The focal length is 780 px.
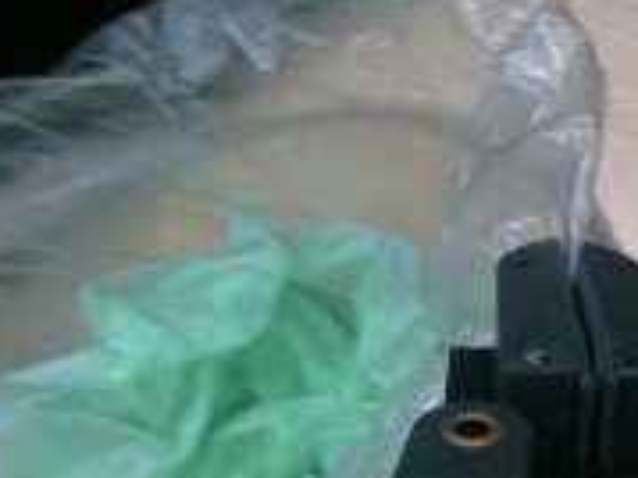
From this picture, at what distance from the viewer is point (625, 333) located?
7.7 centimetres

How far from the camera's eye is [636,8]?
445mm

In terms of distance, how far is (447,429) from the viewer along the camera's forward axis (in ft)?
0.231

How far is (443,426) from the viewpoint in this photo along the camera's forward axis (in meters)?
0.071

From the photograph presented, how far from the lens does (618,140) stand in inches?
14.95

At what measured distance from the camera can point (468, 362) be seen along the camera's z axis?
3.50 inches

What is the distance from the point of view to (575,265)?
4.16 inches

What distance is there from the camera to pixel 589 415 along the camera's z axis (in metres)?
0.074

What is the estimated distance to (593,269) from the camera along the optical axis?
0.097 metres
